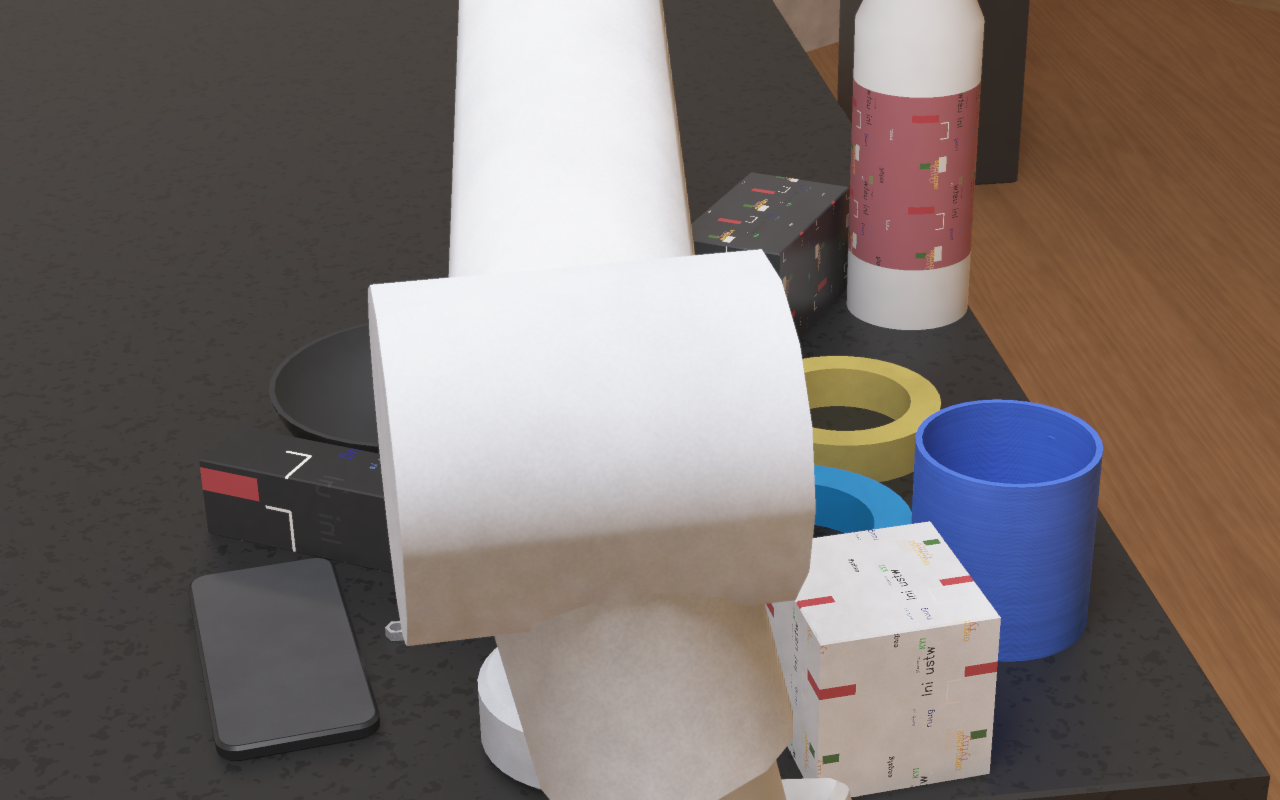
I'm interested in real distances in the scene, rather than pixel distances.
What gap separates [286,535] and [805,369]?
314 millimetres

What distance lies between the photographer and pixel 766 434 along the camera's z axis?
38.9cm

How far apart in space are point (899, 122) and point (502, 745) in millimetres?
509

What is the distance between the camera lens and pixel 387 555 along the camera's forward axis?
105.1 centimetres

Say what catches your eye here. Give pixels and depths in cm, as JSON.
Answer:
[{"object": "mug", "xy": [1015, 523], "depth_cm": 94.4}, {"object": "nut", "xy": [394, 631], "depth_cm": 100.0}]

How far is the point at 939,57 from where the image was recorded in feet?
4.00

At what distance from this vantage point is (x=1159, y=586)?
2.65 metres

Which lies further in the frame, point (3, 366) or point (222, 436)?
point (3, 366)

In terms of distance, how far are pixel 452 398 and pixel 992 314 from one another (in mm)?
3062

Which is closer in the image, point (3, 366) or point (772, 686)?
point (772, 686)

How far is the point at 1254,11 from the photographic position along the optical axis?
15.810ft

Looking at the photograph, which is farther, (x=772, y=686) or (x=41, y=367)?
(x=41, y=367)

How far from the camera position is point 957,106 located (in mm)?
1240

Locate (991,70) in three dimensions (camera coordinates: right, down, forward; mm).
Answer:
(631, -592, 3785)

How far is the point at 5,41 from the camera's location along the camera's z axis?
1.86m

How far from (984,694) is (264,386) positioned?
20.97 inches

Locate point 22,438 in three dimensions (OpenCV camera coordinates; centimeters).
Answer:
(-34.9, 2.2, 119.2)

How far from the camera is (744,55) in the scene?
179.0cm
